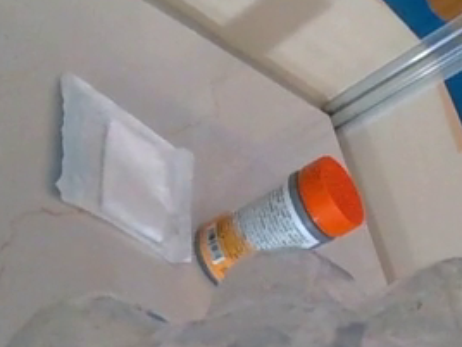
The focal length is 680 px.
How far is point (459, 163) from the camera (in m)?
0.788
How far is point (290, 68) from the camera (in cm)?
77.1
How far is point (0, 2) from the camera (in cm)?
40.9
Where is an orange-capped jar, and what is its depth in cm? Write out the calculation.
Pixel: (316, 208)
Edges: (198, 262), (354, 184)
Apparent size = √((354 - 198)² + (262 - 184)²) = 174 px
True size ≈ 11.7 cm
Distance = focal length × true size / apparent size = 680 × 11.7 / 174 = 45.7 cm
